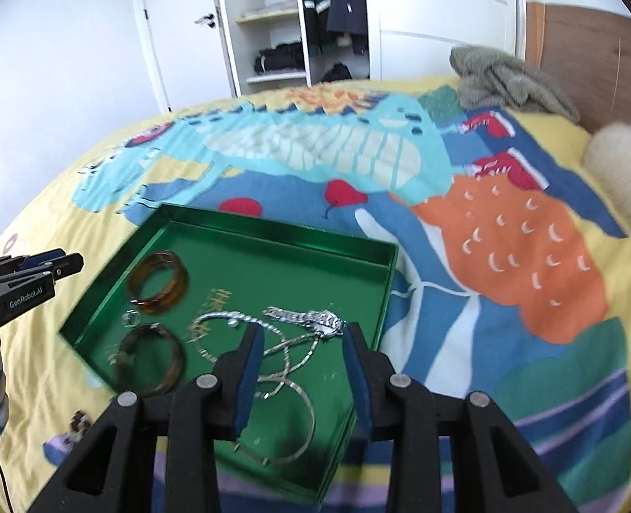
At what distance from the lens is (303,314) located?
0.23 metres

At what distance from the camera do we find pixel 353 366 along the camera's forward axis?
3.64 inches

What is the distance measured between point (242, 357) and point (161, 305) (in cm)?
19.9

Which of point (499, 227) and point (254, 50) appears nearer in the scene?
point (499, 227)

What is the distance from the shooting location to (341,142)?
0.43m

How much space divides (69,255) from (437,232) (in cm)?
36.0

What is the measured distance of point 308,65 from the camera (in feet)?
3.77

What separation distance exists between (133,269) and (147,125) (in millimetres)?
863

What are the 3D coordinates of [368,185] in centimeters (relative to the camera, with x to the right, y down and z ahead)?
(6.7, -8.9, 33.0)

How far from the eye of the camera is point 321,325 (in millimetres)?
216

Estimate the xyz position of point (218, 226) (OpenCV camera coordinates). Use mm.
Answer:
(-115, -36, 306)

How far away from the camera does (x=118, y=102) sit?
4.804 feet

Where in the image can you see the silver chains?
[236,320]

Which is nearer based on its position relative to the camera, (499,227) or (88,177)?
(499,227)

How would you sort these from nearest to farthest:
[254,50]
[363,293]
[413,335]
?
1. [413,335]
2. [363,293]
3. [254,50]

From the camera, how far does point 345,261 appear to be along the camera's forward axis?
267 mm

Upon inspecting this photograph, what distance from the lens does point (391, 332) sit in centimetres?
20.2

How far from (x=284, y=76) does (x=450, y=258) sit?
1.41m
